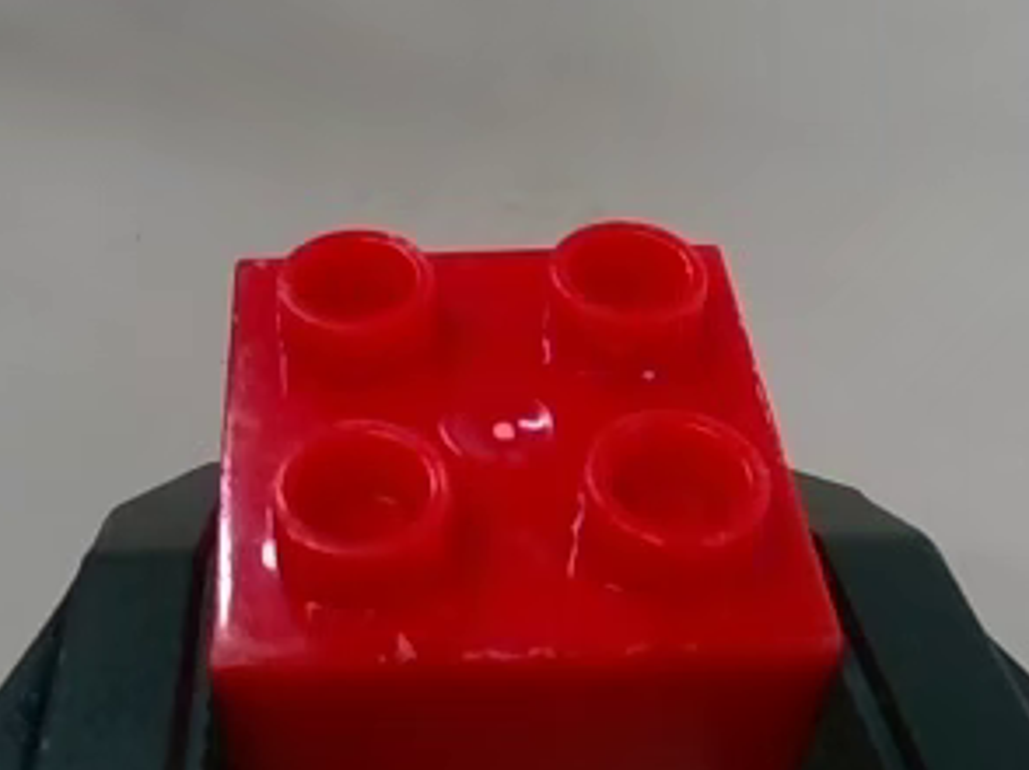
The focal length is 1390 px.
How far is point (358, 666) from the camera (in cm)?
6.7
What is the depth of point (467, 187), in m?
0.137
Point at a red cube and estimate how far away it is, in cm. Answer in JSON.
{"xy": [526, 638], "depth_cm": 6.7}
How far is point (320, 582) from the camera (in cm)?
6.9
